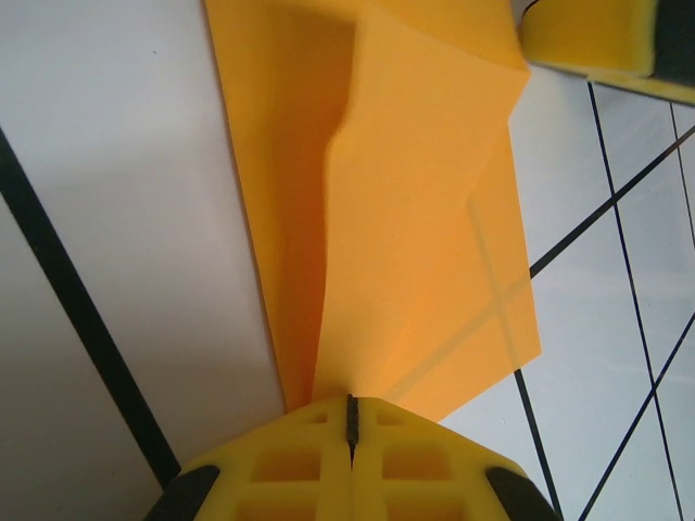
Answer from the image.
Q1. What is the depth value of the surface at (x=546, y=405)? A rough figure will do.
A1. 15cm.

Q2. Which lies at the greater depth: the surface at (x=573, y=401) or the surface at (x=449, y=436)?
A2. The surface at (x=573, y=401) is further.

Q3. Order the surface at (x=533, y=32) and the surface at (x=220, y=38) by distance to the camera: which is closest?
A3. It looks like the surface at (x=220, y=38) is nearer.

